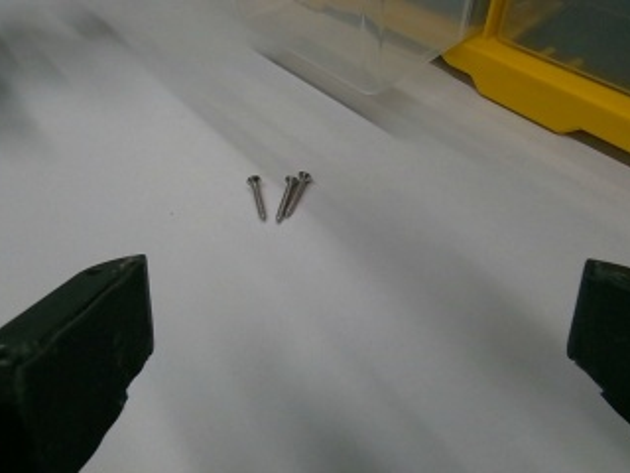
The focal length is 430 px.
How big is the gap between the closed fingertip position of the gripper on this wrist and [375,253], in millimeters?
70

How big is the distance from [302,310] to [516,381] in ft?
0.261

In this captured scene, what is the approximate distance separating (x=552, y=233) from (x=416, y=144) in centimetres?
7.7

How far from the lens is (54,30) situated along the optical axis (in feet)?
1.046

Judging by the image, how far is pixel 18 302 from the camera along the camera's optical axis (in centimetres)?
17.7

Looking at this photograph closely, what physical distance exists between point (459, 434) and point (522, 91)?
17.0 cm

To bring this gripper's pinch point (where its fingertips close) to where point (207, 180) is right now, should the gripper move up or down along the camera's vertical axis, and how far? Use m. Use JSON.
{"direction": "up", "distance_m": 0.034}

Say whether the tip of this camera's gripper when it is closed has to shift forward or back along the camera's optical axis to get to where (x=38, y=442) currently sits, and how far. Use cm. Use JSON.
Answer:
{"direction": "back", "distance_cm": 5.6}

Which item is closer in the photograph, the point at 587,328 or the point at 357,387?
the point at 587,328

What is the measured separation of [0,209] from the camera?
0.209 meters

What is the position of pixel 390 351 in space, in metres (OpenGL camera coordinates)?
(0.027, -0.042, -0.154)

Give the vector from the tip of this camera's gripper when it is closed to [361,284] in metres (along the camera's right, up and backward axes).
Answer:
(0.009, -0.013, -0.059)

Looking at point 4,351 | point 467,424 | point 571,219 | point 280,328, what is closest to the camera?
point 4,351

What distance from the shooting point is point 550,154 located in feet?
0.683

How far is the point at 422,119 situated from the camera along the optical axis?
230 mm

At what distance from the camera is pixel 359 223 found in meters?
0.190

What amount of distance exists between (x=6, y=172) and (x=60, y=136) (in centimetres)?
3.3

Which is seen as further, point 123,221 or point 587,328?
point 123,221

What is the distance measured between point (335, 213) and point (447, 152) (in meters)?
0.068

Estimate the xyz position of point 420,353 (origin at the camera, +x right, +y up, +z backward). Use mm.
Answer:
(38, -42, -153)

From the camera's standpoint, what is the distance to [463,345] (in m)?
0.154

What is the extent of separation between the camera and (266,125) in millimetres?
236

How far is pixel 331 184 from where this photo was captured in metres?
0.205

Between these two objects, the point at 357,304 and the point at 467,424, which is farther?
the point at 357,304

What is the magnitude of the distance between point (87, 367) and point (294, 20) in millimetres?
296

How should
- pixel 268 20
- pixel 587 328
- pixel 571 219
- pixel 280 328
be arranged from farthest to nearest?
pixel 268 20 > pixel 571 219 > pixel 280 328 > pixel 587 328

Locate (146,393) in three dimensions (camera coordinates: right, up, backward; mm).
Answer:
(-59, -55, -151)
